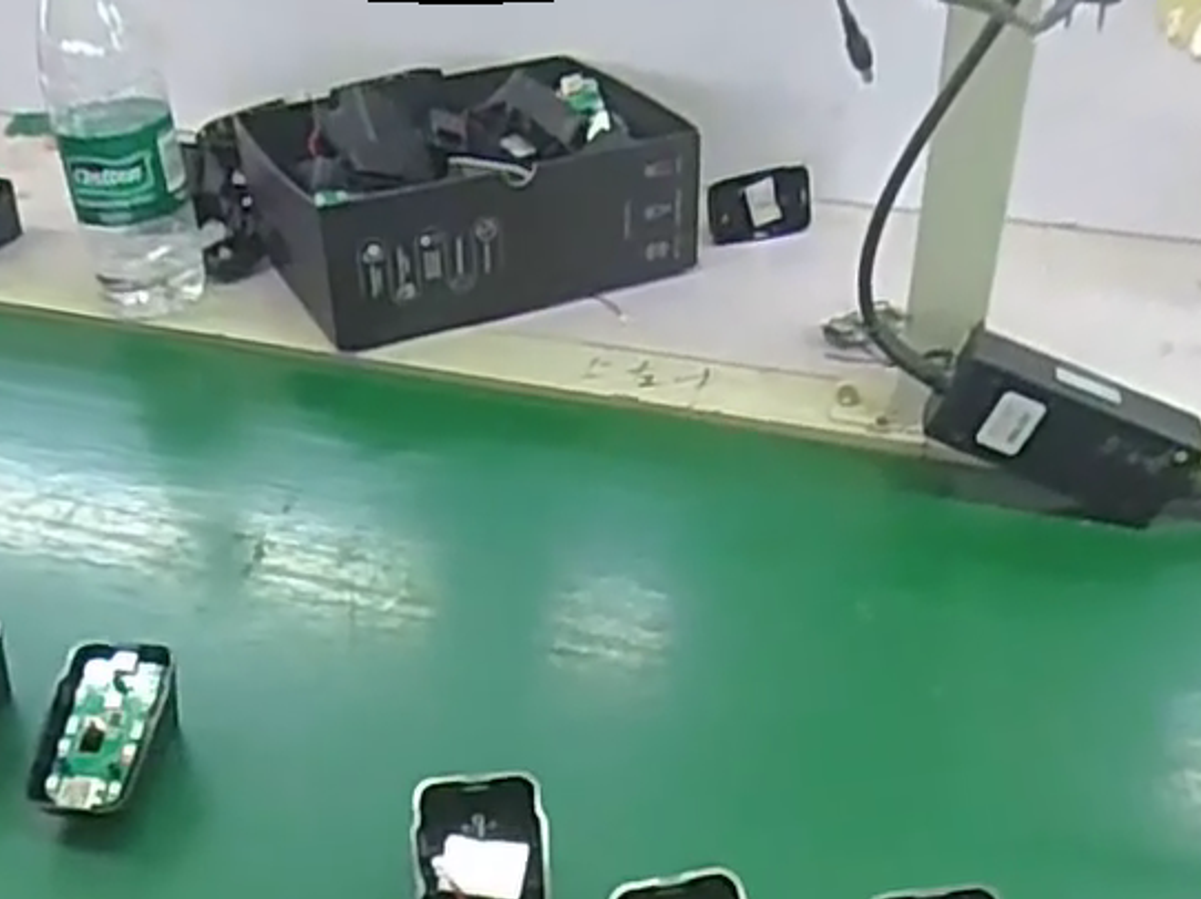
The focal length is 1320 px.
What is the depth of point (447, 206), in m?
0.786
